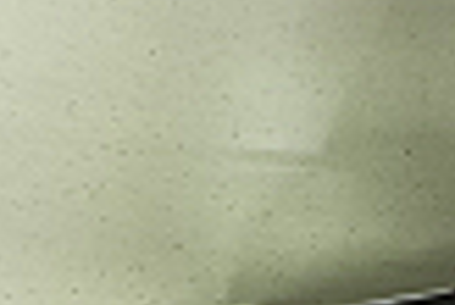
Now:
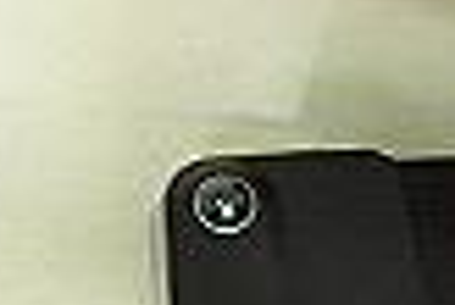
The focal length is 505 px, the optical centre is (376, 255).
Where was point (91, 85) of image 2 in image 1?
[96, 150]
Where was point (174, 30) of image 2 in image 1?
[203, 75]
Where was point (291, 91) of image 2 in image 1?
[349, 150]
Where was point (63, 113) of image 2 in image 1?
[60, 189]
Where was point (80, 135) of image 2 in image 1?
[82, 219]
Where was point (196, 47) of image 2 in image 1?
[231, 96]
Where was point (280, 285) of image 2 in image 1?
out of view
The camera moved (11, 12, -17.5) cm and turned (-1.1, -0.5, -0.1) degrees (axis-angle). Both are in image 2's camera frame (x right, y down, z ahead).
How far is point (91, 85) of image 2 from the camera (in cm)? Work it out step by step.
Same point in image 1: (96, 150)
Lens distortion: small
With the camera's turn undone = (96, 150) rotated by (1.1, 0.5, 0.1) degrees = (101, 140)
Parallax in y = 140 - 85 = 55 px
Pixels from centre = 140 - 255 = -115 px
Depth = (focal length × move down - pixels from centre × move ahead) / parallax = (505 × 12 - (-115) × (-17.5)) / 55 = (6060 - 2012.5) / 55 = 4047.5 / 55 = 73.6 cm
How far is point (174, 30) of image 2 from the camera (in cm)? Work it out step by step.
Same point in image 1: (203, 75)
Lens distortion: small
With the camera's turn undone = (203, 75) rotated by (1.1, 0.5, 0.1) degrees = (207, 64)
Parallax in y = 64 - 30 = 34 px
Pixels from centre = 64 - 255 = -191 px
Depth = (focal length × move down - pixels from centre × move ahead) / parallax = (505 × 12 - (-191) × (-17.5)) / 34 = (6060 - 3342.5) / 34 = 2717.5 / 34 = 79.9 cm
